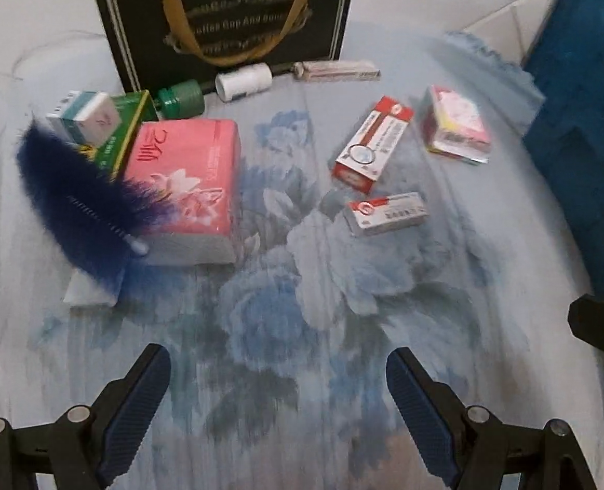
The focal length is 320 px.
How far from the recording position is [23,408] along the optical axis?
0.523 feet

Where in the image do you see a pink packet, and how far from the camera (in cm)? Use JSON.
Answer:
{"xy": [456, 126], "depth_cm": 29.7}

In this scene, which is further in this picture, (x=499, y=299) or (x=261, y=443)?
(x=499, y=299)

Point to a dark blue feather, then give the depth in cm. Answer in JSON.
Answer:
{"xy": [80, 193], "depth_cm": 17.0}

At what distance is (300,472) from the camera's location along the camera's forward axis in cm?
17.9

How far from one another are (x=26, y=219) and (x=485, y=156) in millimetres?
499

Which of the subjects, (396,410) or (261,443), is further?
(396,410)

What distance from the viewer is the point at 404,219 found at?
0.862 feet

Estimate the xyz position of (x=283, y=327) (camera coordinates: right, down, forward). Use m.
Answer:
(-0.013, 0.060, 0.225)

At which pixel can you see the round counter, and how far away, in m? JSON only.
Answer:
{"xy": [485, 276], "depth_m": 0.265}

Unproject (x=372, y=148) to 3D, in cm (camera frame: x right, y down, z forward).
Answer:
(6.7, -9.1, 28.7)

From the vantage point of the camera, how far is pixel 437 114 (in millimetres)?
303

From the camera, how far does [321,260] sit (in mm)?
254

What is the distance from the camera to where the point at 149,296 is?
0.731 ft

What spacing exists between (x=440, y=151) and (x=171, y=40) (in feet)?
0.99

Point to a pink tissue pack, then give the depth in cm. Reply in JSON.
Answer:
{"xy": [187, 183], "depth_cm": 21.3}

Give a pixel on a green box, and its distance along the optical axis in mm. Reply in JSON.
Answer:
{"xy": [124, 134], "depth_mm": 227}

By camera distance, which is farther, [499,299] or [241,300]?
[499,299]

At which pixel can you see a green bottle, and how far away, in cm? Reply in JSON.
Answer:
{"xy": [181, 101], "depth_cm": 28.2}

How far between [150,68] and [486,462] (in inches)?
14.52

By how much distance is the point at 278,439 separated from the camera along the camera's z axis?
18.8cm

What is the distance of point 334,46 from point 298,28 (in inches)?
2.63

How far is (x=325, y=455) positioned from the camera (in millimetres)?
186
